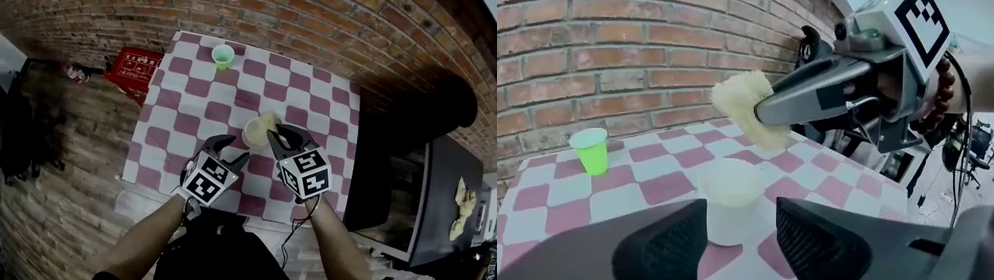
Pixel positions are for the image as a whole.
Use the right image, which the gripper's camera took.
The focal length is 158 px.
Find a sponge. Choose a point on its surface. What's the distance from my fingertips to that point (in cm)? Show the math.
Where the fingertips would meet: pixel (757, 196), depth ≈ 11.0 cm
Sponge: pixel (748, 103), depth ≈ 14.9 cm
Ahead = object depth - fingertip depth = 14.9 - 11.0 = 3.9 cm
Right of the fingertips ≈ -0.6 cm
Down from the fingertips ≈ -7.2 cm
Distance = √(ahead² + right² + down²) = √(3.9² + (-0.6)² + (-7.2)²) = 8.2 cm
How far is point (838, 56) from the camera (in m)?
0.148
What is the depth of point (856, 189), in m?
0.319
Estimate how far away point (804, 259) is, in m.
0.060
